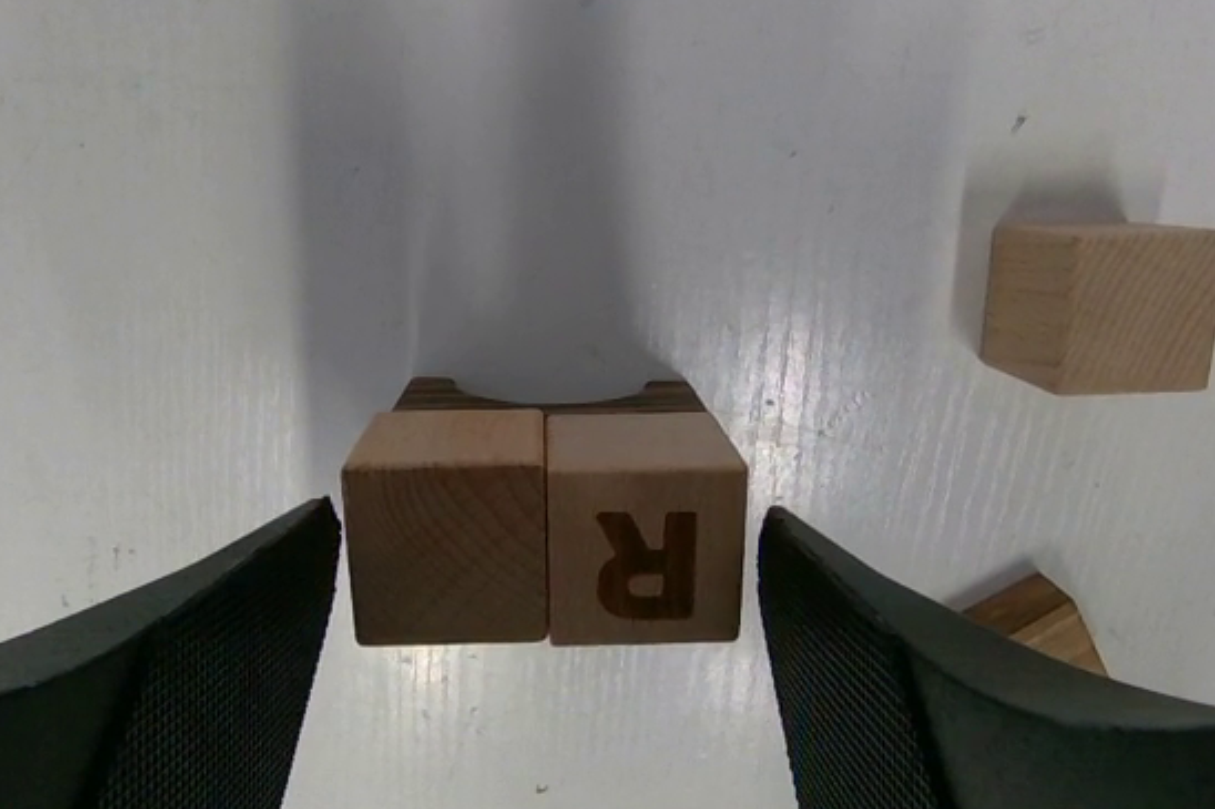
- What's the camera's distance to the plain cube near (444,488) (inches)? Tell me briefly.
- The plain cube near (444,488) lies at roughly 5.1 in from the camera.
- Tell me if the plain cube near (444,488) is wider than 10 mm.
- Yep.
